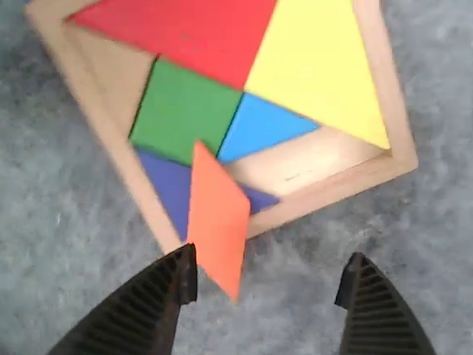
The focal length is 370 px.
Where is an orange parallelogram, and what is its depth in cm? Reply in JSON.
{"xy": [219, 218], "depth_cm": 15.6}
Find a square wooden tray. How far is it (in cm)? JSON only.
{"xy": [398, 124], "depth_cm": 15.7}
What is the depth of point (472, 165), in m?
0.18
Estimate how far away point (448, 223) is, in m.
0.18
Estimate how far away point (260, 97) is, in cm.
14.9
